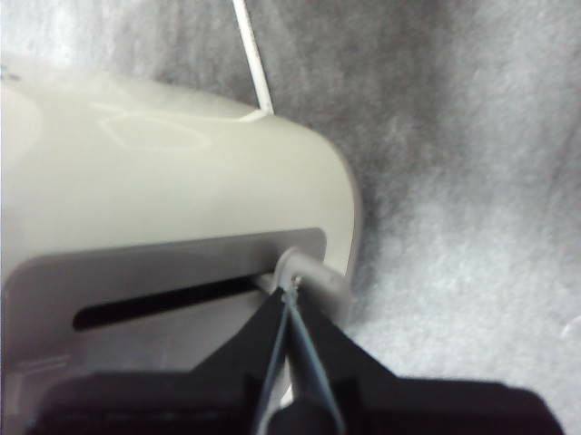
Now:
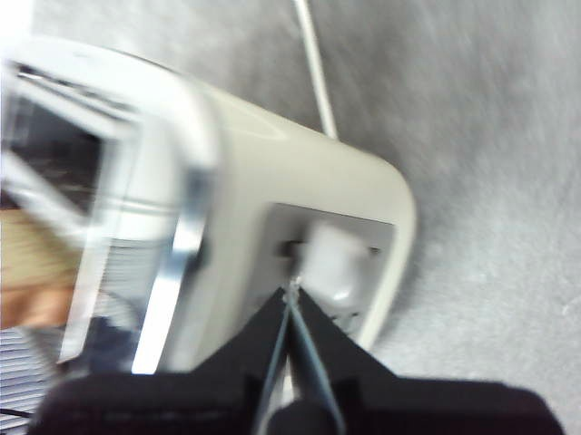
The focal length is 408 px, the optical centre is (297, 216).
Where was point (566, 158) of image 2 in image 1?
[562, 108]
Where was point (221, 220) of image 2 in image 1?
out of view
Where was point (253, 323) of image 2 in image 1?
on the gripper
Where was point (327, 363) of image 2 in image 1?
on the gripper
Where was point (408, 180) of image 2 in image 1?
[356, 155]
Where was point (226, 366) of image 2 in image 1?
on the gripper
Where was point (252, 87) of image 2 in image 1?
[181, 48]
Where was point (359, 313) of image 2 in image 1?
hidden
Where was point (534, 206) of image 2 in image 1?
[518, 182]
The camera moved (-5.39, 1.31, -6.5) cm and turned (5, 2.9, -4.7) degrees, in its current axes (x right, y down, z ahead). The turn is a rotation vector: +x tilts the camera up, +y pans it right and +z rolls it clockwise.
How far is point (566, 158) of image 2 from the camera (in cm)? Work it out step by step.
Same point in image 1: (562, 108)
Lens distortion: small
Corrected for the turn = (562, 108) rotated by (-5, -2.9, 4.7) degrees = (536, 168)
Parallax in x = 536 - 566 = -30 px
Pixels from centre = 536 - 297 = 239 px
Depth = (focal length × move right - pixels from centre × move ahead) / parallax = (408 × (-5.39) - 239 × (-6.5)) / (-30) = (-2199.12 - (-1553.5)) / (-30) = -645.62 / (-30) = 21.5 cm
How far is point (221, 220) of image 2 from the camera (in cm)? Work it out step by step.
Same point in image 1: out of view, so can't triangulate
Depth ≈ 13.6 cm
